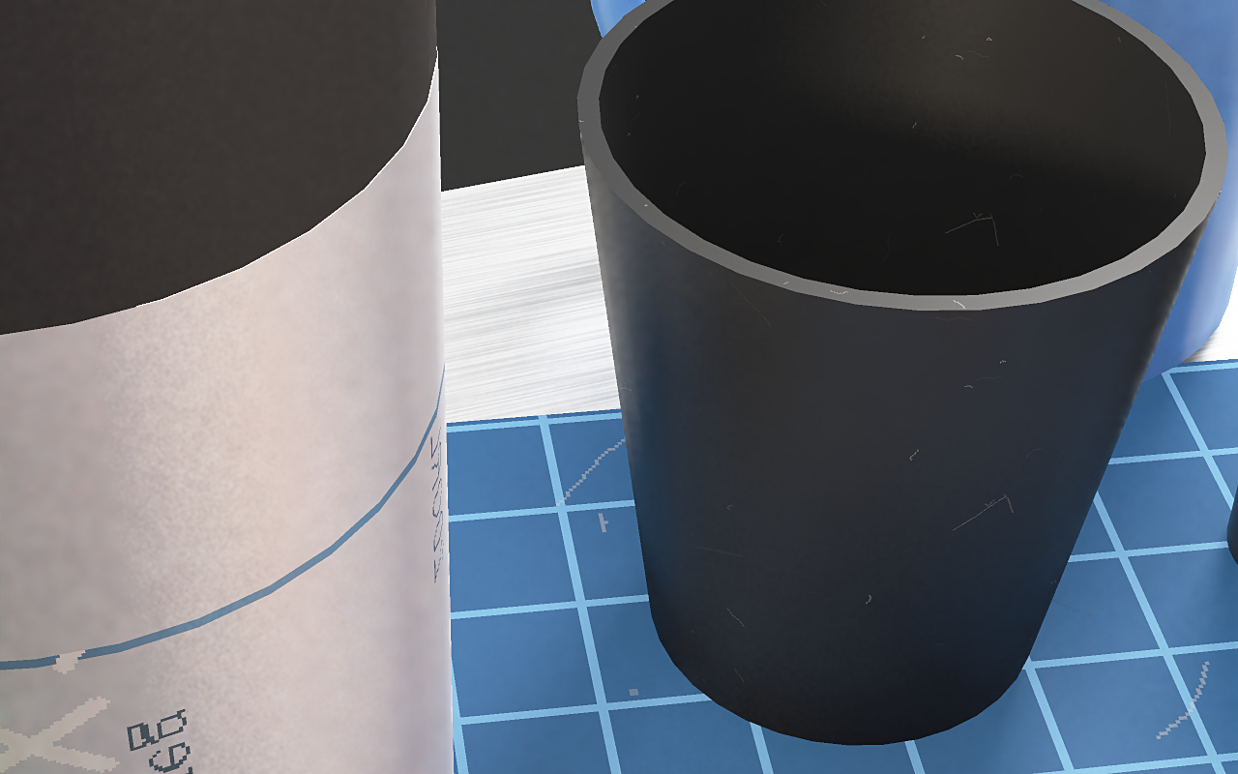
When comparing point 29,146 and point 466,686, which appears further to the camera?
point 466,686

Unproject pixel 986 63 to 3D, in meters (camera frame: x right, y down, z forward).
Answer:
(0.056, -0.049, 0.378)

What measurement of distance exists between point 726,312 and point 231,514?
0.350 feet

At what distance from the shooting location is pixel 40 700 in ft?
0.756

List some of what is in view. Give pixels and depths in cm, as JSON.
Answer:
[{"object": "cup", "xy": [874, 427], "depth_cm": 32.4}]

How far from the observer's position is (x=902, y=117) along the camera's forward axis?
1.269 ft

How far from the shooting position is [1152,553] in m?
0.413

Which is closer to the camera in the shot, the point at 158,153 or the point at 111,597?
the point at 158,153

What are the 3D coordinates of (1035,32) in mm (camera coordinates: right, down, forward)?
(63, -53, 371)

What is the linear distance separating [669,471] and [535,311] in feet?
0.366

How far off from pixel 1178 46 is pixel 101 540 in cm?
23.5

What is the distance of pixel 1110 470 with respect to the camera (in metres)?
0.429

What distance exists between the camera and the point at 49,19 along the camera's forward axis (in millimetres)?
187

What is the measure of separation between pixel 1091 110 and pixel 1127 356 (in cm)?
5.3

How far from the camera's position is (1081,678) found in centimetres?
39.0

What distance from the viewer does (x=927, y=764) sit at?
376 mm

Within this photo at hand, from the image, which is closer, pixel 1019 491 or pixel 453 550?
pixel 1019 491

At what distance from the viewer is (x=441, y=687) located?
28.1 cm
